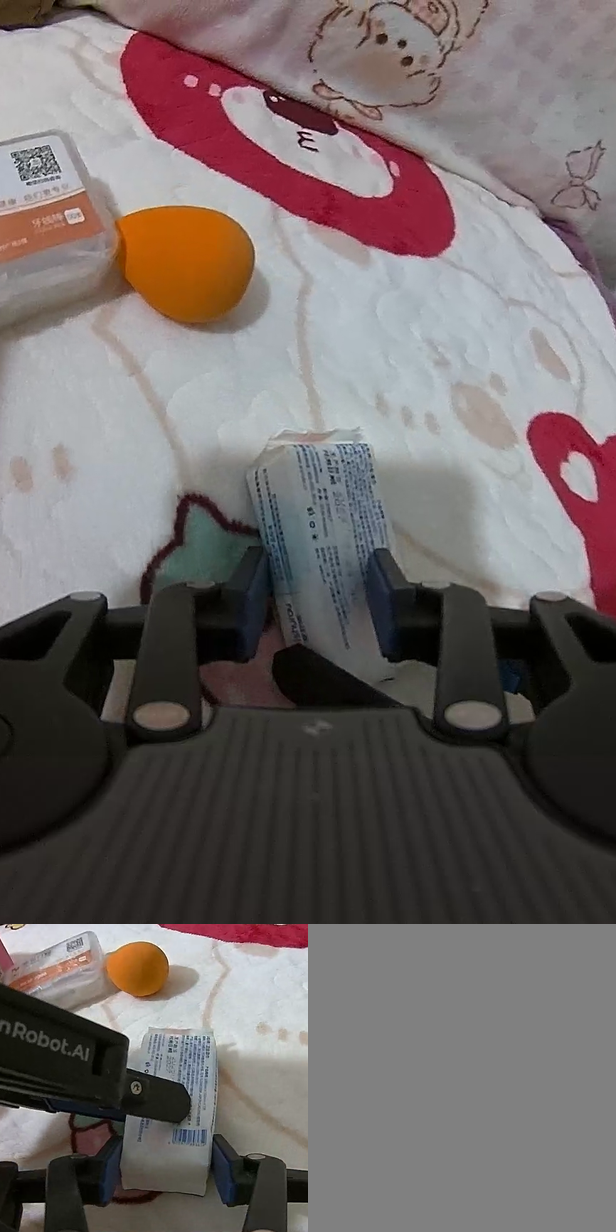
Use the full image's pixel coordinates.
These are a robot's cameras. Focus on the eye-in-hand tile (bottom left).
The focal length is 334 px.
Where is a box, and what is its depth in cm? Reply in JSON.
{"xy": [62, 971], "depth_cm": 23.2}
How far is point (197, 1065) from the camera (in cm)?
13.5
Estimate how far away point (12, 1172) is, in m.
0.082
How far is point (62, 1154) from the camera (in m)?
0.171
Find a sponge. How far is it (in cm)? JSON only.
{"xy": [137, 967], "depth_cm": 21.4}
